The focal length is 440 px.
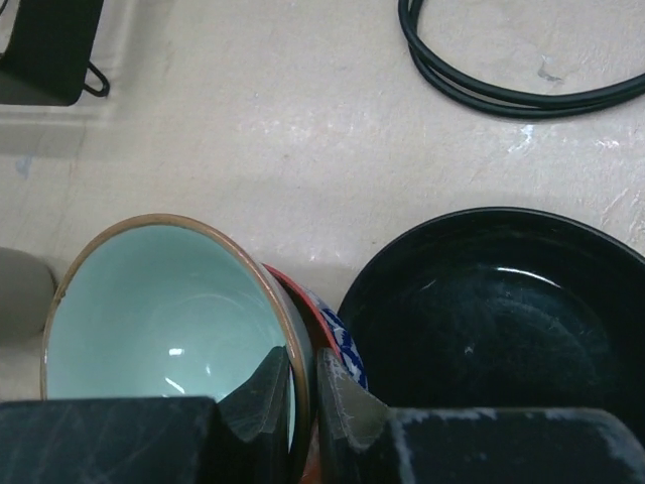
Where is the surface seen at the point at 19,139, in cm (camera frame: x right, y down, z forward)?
(-22.6, -7.6, 31.8)

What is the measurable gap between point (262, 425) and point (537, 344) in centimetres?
14.5

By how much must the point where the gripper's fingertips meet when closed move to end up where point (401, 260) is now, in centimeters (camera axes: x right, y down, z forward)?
(4.1, -3.0, 5.1)

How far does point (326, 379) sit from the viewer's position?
0.349 feet

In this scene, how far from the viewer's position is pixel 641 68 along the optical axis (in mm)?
197

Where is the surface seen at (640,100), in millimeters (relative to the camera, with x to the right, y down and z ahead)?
(141, -63, 196)

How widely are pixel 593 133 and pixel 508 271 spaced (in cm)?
7.7

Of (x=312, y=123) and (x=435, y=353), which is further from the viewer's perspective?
(x=312, y=123)

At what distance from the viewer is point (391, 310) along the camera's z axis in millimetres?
201

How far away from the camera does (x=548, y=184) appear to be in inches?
7.98

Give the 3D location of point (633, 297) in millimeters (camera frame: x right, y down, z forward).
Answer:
(116, 21, 165)

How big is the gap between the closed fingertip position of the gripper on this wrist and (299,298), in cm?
1.9

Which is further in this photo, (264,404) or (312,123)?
(312,123)

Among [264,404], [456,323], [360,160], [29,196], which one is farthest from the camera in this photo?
[29,196]

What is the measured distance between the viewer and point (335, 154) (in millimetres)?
238

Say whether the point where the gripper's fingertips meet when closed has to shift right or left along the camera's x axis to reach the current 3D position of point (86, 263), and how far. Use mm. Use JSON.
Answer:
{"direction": "left", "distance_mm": 85}

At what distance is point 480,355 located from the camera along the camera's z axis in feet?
0.616

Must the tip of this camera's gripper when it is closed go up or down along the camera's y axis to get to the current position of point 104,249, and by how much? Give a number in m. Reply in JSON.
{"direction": "up", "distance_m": 0.035}

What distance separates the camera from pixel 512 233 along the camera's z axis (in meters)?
0.181

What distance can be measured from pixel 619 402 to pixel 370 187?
141 mm

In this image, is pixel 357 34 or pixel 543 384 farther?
pixel 357 34

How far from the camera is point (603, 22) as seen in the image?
0.673ft

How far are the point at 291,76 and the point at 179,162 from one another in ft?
0.283

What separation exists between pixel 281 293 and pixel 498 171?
13.3 centimetres

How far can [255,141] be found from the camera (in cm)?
25.4

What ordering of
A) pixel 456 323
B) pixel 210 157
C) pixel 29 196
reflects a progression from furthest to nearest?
pixel 29 196 > pixel 210 157 > pixel 456 323

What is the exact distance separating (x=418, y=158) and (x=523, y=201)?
0.053 metres
